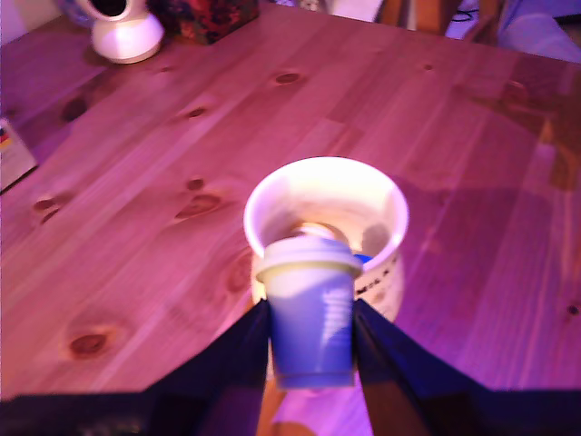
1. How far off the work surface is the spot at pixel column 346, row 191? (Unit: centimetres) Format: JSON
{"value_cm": 6.7}
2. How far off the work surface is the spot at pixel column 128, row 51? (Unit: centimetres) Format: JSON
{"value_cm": 1.7}
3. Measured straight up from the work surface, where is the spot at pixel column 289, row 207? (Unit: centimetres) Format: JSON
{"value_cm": 6.2}
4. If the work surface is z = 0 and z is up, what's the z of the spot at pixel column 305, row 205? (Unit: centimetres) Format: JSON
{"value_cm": 5.7}
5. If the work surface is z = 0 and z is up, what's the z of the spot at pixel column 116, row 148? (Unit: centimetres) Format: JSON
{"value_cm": 0.0}
